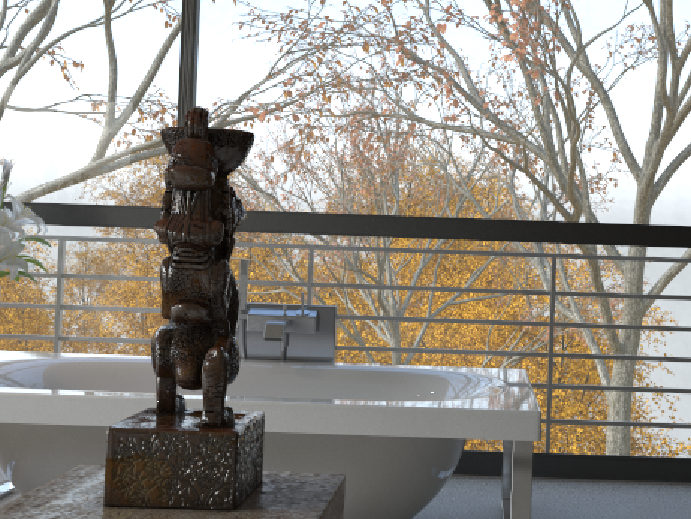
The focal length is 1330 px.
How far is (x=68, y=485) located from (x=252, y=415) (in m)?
0.19

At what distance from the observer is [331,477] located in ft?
4.73

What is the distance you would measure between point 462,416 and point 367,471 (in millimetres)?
441

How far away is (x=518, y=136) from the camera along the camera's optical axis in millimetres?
18944

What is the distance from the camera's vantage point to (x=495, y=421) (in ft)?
12.1

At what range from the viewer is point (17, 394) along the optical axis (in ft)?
12.6

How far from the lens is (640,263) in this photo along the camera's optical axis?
18273 millimetres

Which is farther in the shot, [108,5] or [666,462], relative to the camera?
[108,5]

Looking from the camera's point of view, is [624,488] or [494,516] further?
[624,488]

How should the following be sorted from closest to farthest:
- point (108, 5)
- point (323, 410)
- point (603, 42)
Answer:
1. point (323, 410)
2. point (603, 42)
3. point (108, 5)

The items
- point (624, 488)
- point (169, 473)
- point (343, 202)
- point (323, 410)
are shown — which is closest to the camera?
point (169, 473)

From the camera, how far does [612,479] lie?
555cm

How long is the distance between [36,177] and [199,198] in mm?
6662

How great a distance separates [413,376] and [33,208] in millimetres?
1932

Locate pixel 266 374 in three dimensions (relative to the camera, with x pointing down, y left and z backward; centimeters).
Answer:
(42, 28, -492)

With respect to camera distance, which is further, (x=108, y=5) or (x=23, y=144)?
(x=108, y=5)

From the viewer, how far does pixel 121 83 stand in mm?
7692

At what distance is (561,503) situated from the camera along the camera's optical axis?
5014 mm

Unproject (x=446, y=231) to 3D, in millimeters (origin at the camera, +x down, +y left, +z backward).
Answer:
(-120, -429, -5615)

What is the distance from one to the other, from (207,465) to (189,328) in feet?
0.47

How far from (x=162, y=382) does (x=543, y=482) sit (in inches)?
169

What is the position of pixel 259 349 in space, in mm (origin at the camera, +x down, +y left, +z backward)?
(340, 322, -5151)

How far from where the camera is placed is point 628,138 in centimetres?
733
